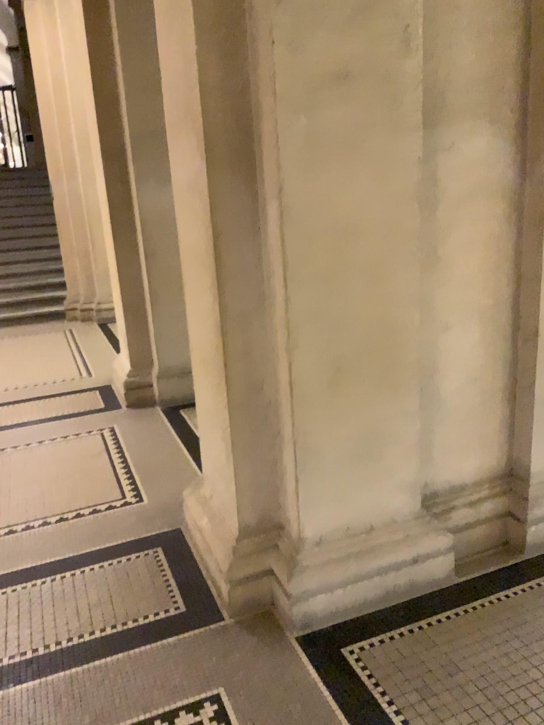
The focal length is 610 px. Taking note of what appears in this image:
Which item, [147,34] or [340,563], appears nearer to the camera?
[340,563]

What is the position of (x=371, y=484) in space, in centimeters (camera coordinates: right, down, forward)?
(38, 49, 230)

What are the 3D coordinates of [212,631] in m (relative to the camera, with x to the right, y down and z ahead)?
(-0.21, 1.01, 2.21)

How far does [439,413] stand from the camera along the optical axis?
2.45 m

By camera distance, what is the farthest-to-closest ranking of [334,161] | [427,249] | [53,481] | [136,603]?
[53,481], [136,603], [427,249], [334,161]

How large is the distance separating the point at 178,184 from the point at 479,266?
1.18m

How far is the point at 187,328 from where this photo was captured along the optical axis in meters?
2.44

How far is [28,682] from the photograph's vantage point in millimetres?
2035

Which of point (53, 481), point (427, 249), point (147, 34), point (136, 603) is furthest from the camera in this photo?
point (147, 34)

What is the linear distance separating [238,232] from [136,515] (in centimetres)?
166

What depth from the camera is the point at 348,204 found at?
6.55 ft

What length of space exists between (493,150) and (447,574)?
166cm

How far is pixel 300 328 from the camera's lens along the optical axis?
2.06m

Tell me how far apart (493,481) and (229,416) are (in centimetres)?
124

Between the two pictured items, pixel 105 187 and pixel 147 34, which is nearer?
pixel 147 34

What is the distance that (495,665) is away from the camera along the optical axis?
1978mm

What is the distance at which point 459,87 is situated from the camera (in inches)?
84.5

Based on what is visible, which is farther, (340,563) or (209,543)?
(209,543)

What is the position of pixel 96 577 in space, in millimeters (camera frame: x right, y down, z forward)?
(-738, 944, 2572)

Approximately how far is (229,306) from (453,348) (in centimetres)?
92

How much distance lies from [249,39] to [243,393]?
3.84ft

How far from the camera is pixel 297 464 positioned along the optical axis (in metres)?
2.21

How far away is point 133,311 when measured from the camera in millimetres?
4605
